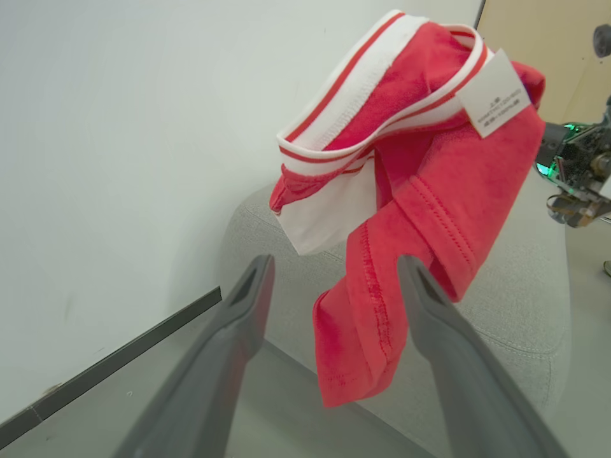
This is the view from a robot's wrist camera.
- measured depth of the spot at <407, 425>: 40.8 centimeters.
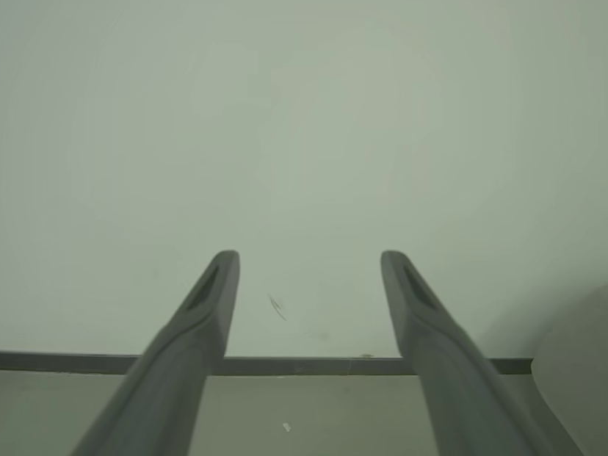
- measured depth of the spot at <370, 276>: 59.6 centimeters.
